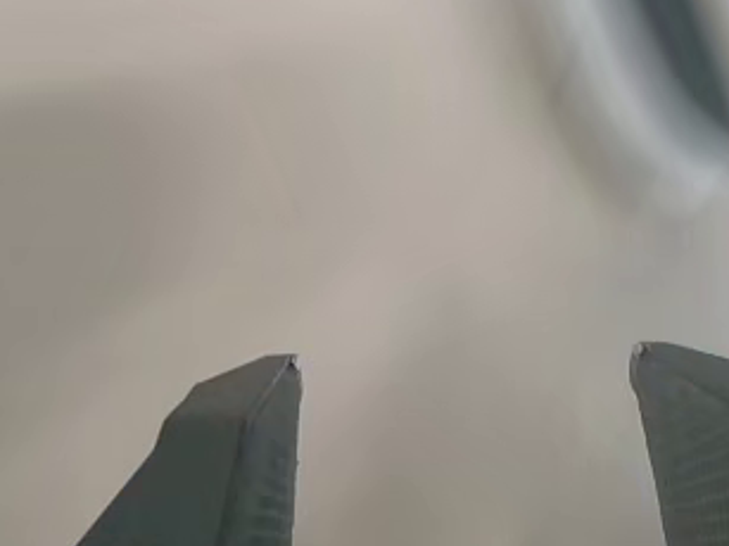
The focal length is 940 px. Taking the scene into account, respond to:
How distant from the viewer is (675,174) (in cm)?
25.4

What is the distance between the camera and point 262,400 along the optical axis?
85mm

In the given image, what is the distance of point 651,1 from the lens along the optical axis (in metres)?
0.270

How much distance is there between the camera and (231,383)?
91mm

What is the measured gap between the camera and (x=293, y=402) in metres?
0.102

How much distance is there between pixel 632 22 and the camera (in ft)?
0.849
